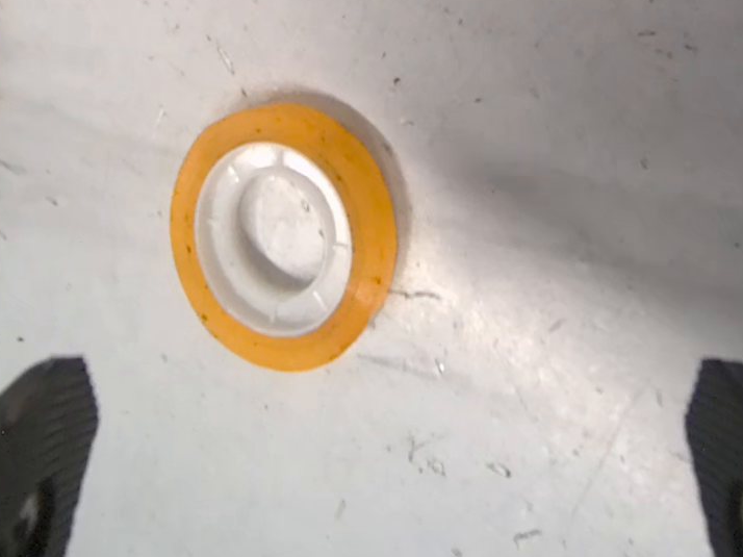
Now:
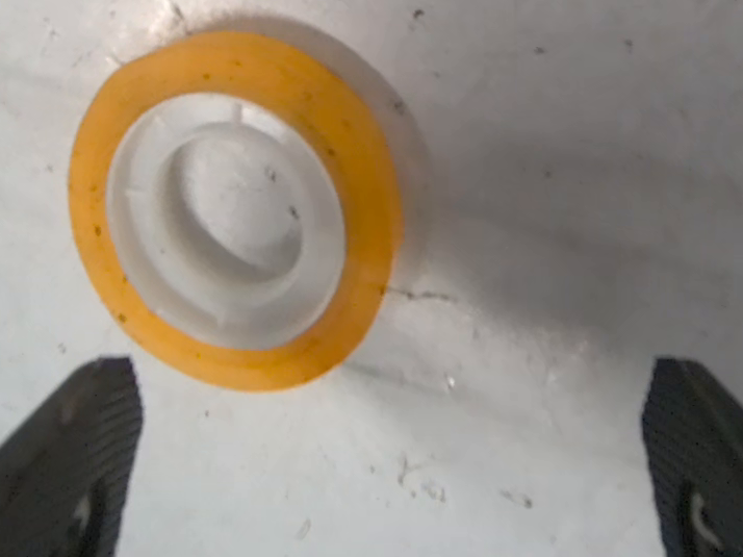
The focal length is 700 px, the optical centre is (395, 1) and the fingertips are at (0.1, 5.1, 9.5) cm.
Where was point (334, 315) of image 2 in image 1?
[346, 306]
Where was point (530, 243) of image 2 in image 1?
[486, 246]
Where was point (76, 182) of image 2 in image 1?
[175, 216]
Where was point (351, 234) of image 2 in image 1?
[355, 243]
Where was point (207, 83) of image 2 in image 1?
[258, 135]
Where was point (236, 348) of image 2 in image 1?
[282, 336]
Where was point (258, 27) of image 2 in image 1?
[294, 99]
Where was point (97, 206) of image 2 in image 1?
[188, 232]
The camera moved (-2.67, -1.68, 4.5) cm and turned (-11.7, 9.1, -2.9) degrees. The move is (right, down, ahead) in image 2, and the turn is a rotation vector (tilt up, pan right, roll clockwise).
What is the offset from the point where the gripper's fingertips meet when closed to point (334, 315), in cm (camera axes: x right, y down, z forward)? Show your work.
Match in image 1: (346, 306)
Lens distortion: small
Without the rotation = (346, 306) rotated by (11.7, -9.1, 2.9) degrees = (227, 147)
Shift in y = 147 - 315 = -168 px
Pixels from centre = 147 - 1 = 146 px
Depth = (focal length · move down - pixels from centre · move ahead) / shift = (700 · (-1.68) - 146 · 4.5) / (-168) = (-1176 - 657) / (-168) = -1833 / (-168) = 10.9 cm
Right of the camera ≈ -1.0 cm
Down from the camera ≈ 4.6 cm
Offset = (right, down, depth) - fingertips = (-1.0, 4.6, 10.9) - (0.1, 5.1, 9.5) = (-1.1, -0.5, 1.4) cm
Would closing now pinch that exact spot? no
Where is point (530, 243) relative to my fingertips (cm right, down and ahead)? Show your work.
Match in image 1: (486, 246)
Lens distortion: small
Without the rotation = (486, 246) rotated by (11.7, -9.1, 2.9) degrees = (364, 94)
Shift in x = 364 - 530 = -166 px
Pixels from centre = 364 - 395 = -31 px
Depth = (focal length · move right - pixels from centre · move ahead) / shift = (700 · (-2.67) - (-31) · 4.5) / (-166) = (-1869 - (-139.5)) / (-166) = -1729.5 / (-166) = 10.4 cm
Right of the camera ≈ 2.0 cm
Down from the camera ≈ 3.3 cm
Offset = (right, down, depth) - fingertips = (2.0, 3.3, 10.4) - (0.1, 5.1, 9.5) = (1.9, -1.8, 0.9) cm
Would closing now pinch that exact spot? no
